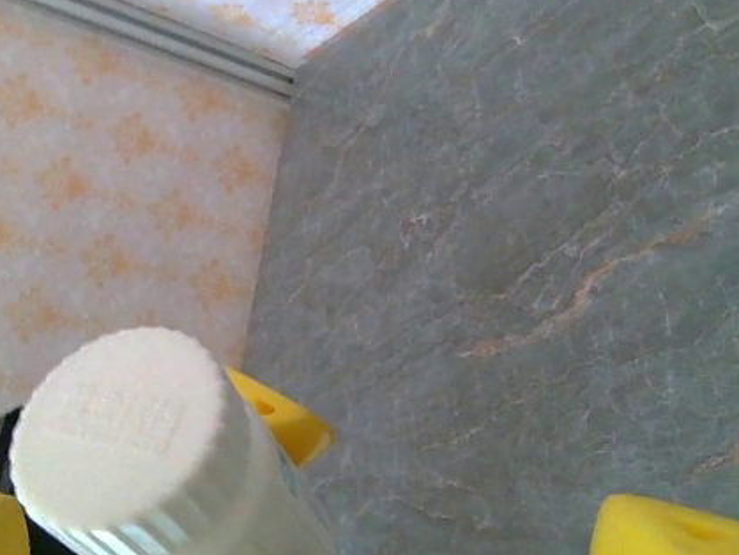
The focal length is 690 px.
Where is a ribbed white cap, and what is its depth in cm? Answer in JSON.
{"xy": [129, 449], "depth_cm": 11.9}
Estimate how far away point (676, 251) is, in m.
0.324
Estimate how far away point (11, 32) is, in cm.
72.0
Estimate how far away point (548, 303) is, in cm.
38.7
